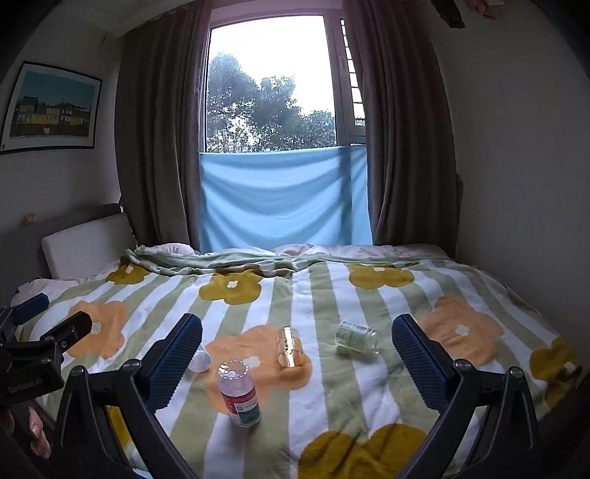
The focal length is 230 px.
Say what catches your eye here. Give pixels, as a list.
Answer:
- green-labelled clear cup [355, 337]

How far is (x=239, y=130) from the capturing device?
4.116ft

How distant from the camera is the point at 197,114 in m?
1.06

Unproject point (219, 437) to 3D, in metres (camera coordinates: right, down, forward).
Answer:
(-0.134, 0.328, 0.284)

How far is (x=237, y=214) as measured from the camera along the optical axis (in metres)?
1.38

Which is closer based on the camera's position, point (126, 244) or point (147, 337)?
point (147, 337)

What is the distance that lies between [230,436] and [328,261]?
0.75m

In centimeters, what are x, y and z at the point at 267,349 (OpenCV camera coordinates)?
(-6.9, 24.4, 52.8)

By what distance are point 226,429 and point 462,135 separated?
1560 mm

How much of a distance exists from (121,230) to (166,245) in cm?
39.5

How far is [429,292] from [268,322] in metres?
0.51

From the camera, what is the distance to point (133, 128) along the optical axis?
1.00 meters

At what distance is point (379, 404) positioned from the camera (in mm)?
338

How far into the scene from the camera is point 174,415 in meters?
0.31

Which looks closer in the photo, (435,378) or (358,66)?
(435,378)

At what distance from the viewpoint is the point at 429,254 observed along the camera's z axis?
1.03 meters

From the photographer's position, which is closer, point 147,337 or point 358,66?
point 147,337

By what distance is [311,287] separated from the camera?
2.575 feet
